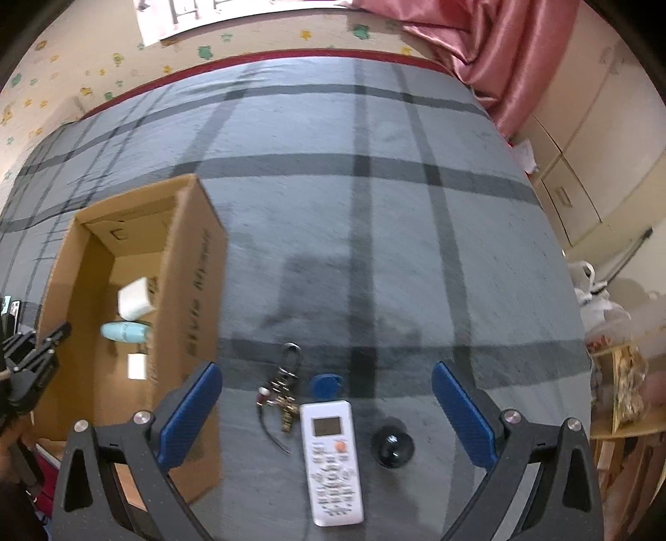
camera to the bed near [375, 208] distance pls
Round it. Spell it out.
Thirteen inches.

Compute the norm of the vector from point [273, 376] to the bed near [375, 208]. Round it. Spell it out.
Ten inches.

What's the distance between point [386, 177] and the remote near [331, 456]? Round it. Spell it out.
Fourteen inches.

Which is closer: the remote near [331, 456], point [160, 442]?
Point [160, 442].

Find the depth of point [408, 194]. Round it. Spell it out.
Thirteen inches.

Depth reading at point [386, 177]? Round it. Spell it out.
Fourteen inches.

